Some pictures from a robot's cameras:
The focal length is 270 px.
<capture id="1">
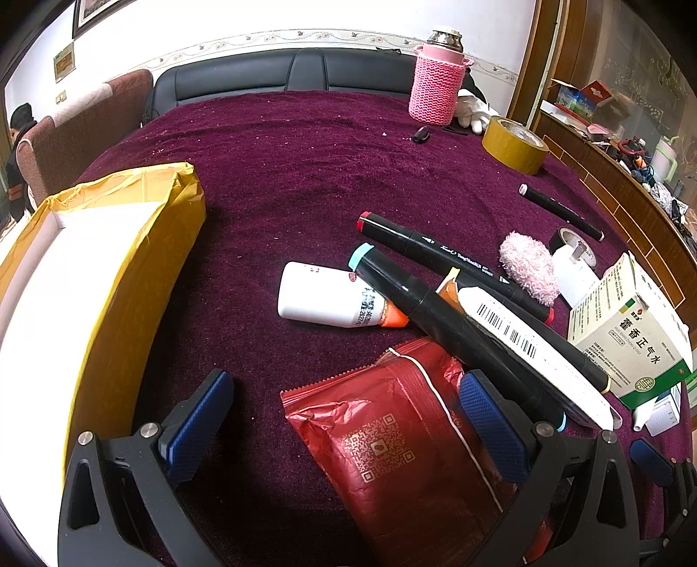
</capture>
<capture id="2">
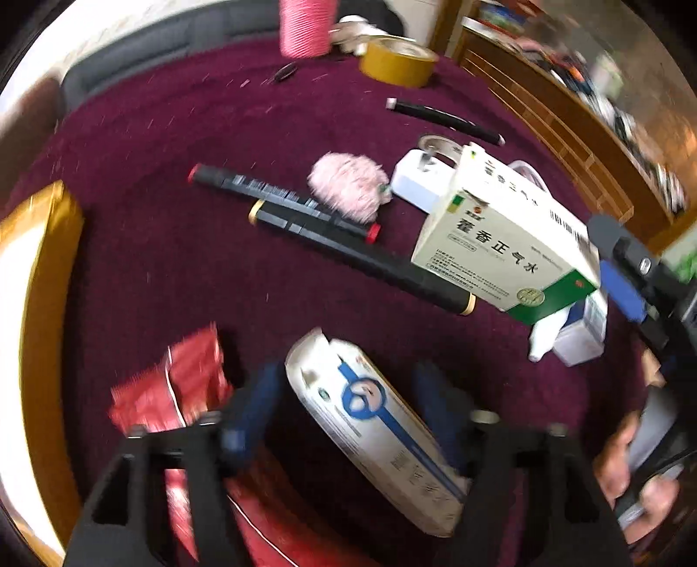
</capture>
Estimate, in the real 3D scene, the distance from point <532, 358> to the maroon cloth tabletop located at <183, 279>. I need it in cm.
23.4
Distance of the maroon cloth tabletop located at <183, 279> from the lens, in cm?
14.3
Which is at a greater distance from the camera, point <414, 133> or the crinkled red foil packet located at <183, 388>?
point <414, 133>
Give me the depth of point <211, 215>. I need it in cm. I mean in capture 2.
16.3
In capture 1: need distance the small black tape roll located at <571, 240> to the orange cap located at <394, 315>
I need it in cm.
23.3
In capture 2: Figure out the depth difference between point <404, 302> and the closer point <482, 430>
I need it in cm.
9.1
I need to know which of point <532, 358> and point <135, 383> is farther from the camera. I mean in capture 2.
point <532, 358>
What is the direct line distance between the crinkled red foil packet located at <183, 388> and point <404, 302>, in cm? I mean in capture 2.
12.8
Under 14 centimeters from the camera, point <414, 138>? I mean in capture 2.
no
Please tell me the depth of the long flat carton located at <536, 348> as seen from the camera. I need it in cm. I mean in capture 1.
10.2
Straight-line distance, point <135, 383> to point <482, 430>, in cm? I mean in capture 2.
15.8
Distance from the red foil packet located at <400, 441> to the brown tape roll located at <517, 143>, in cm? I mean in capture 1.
39.8
